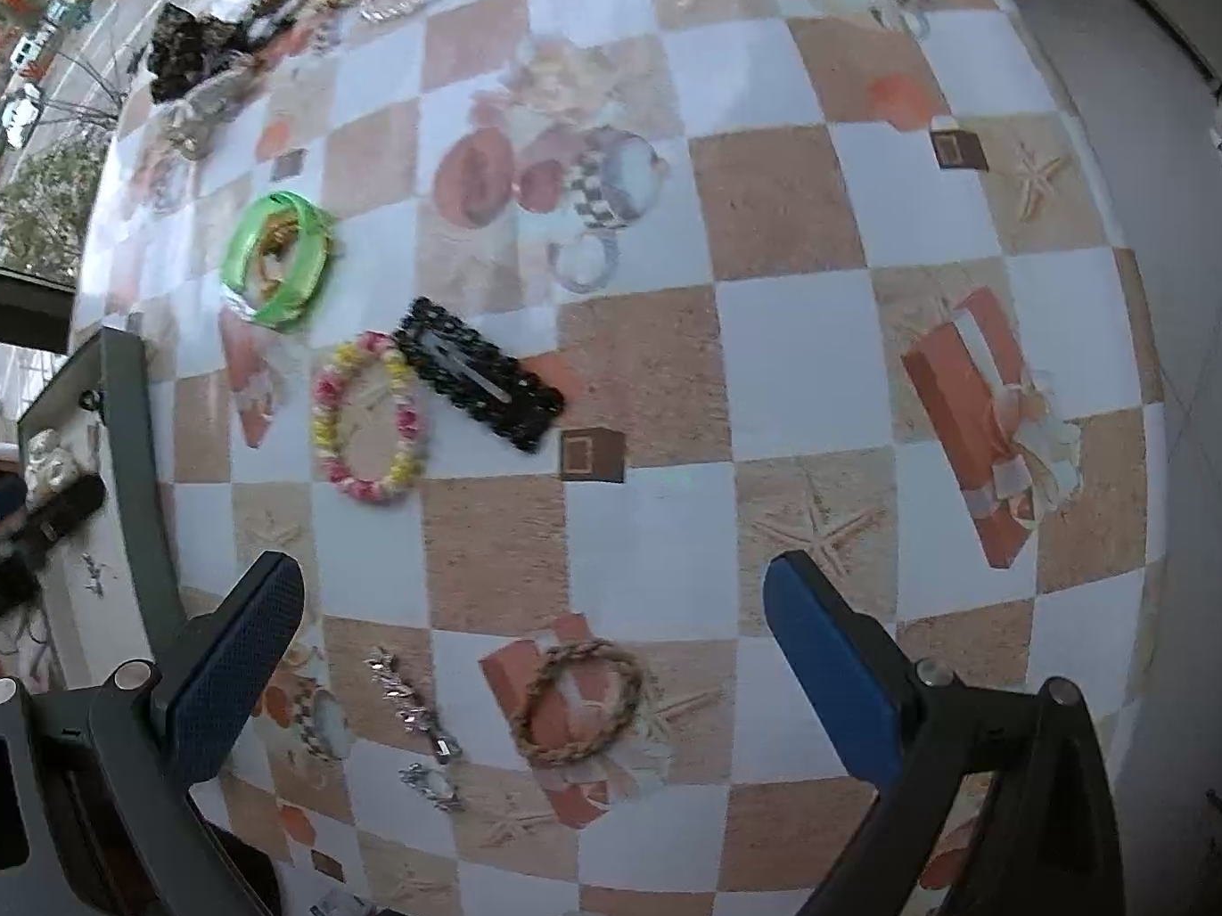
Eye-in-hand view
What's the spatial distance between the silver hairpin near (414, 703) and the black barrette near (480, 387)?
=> 15 cm
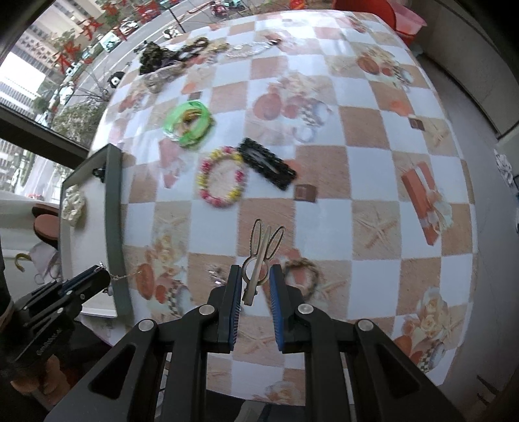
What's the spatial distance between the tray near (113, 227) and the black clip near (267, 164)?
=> 25 cm
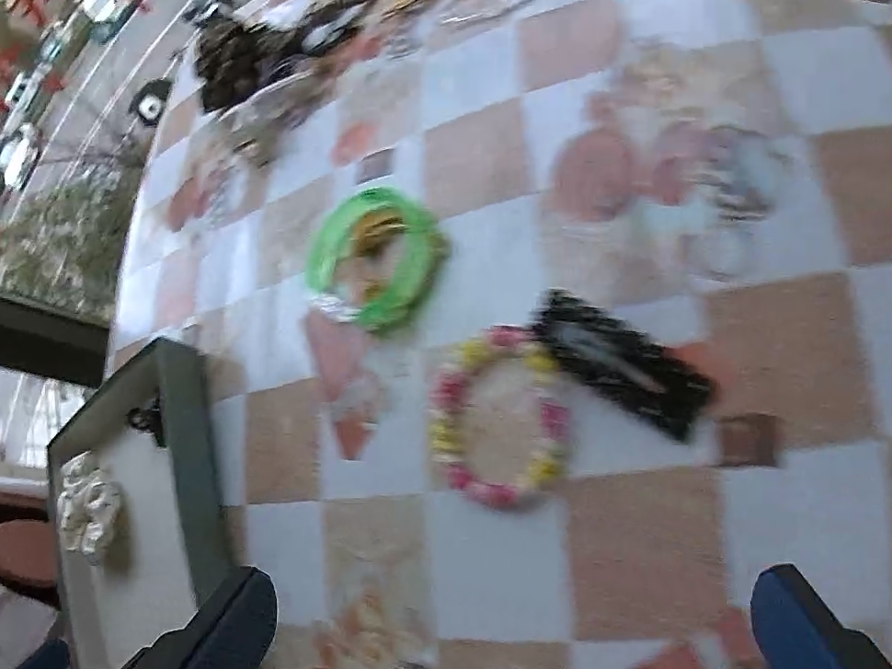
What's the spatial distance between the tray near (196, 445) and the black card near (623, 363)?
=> 26 cm
